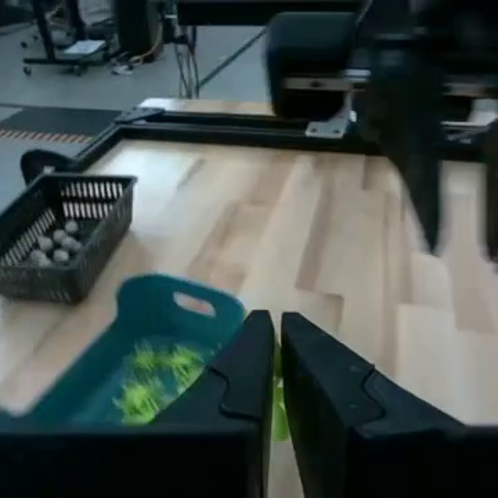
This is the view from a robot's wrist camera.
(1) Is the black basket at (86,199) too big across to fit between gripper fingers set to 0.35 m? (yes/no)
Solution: No
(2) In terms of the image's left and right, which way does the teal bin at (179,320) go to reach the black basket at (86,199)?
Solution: Left
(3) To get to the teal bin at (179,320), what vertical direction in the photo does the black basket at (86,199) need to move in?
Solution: Down
